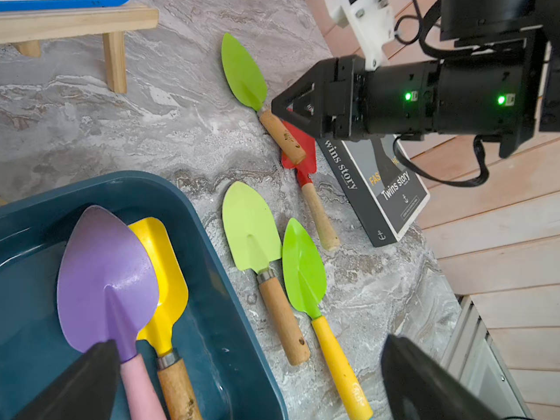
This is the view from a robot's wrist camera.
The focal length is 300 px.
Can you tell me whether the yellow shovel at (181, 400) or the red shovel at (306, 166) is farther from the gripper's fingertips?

red shovel

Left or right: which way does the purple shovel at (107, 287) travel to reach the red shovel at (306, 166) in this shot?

right

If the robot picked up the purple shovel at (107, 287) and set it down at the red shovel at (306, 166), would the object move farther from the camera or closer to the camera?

farther

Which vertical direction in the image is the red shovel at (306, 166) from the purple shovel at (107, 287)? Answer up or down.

up

